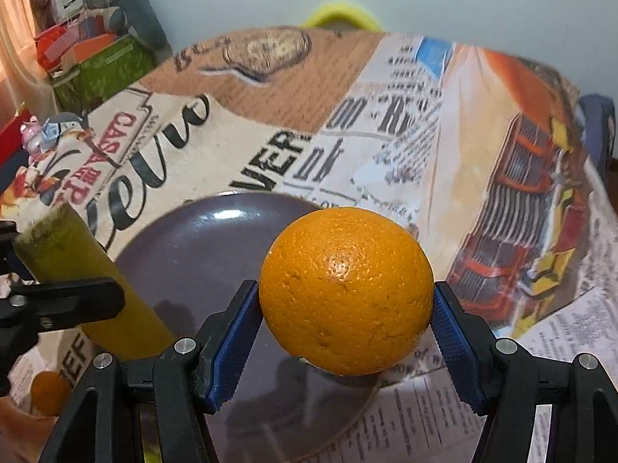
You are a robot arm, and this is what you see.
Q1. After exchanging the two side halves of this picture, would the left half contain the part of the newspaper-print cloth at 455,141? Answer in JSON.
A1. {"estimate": "yes"}

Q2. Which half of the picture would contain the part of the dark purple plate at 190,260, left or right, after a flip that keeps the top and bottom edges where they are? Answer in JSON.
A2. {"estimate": "right"}

